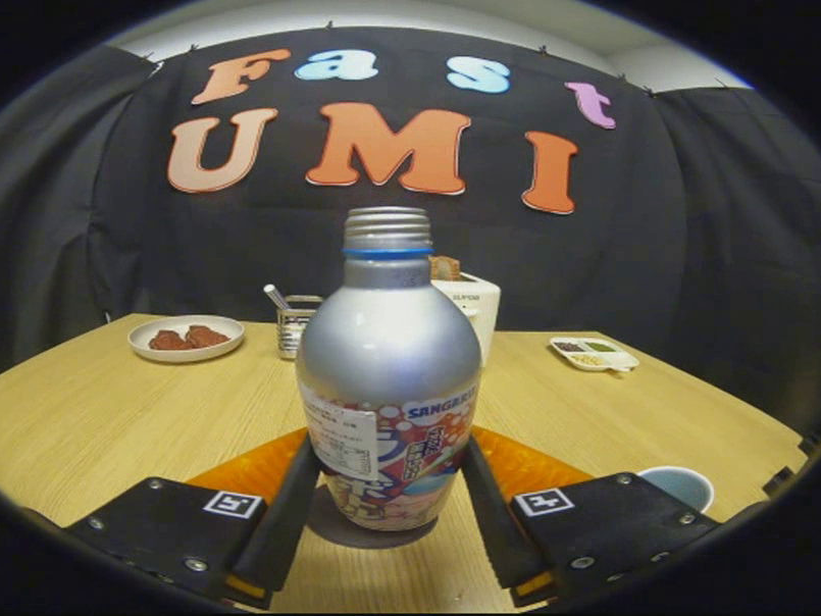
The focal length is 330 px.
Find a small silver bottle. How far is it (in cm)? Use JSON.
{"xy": [387, 369], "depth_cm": 9.1}
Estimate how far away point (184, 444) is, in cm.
26.3
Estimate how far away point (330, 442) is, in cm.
10.6
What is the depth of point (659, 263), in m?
0.685
